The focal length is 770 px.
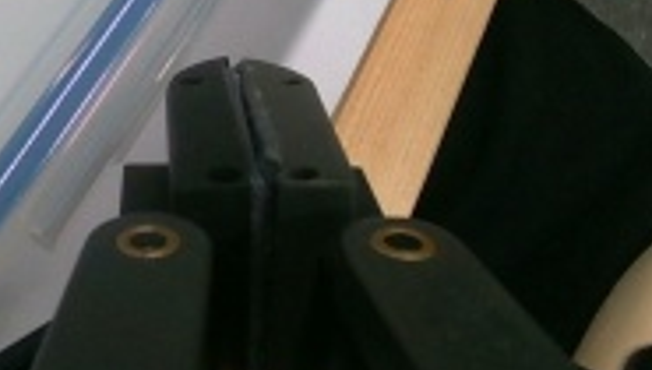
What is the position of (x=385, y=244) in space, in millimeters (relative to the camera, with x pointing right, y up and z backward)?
(6, -6, -81)

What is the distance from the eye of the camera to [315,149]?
0.09m

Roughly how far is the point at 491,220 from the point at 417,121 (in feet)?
0.45

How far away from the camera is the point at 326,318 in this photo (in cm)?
8.9

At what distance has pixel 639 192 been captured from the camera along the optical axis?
1.191 ft

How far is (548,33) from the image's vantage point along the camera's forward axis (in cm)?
38.1

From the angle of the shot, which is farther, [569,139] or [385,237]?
[569,139]

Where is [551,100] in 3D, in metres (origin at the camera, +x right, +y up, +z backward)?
(0.098, 0.038, -0.365)

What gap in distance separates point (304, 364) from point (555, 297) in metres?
0.26

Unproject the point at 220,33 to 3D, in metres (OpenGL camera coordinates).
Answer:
(-0.026, 0.036, -0.181)

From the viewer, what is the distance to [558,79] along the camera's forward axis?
1.221 ft

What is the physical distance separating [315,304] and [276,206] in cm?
1.3

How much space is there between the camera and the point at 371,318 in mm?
72

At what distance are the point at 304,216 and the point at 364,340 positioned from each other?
0.058 ft

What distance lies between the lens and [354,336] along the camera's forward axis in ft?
0.27

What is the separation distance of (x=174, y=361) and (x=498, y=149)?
296 mm

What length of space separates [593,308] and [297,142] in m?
0.27

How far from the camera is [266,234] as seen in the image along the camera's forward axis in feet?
0.29

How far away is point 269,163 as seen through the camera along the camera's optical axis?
0.298 ft
